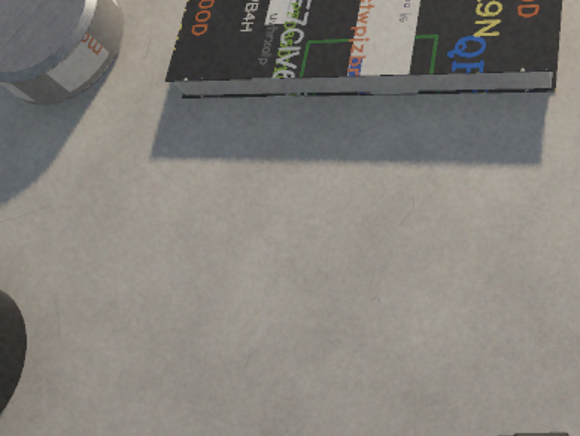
Query: How much further from the lens than pixel [96, 396] is the can seen at [49, 32] in cm? Roughly is fine.
Result: Around 6cm deeper.
Query: Work out how far pixel [2, 409] is from the camera's viewpoint. Measure in cm. Roughly is fine.
Result: About 38cm.
Query: Pixel [57, 82] vs pixel [346, 176]: is the first one nearer the camera?
Result: no
Query: What depth does the camera see pixel [125, 387] at in cm? Roughly is fine.
Result: The camera is 36cm from pixel [125, 387].
Query: How far off is the can seen at [49, 32] from pixel [2, 409] in cm? Roughly is fine.
Result: I get 20cm.
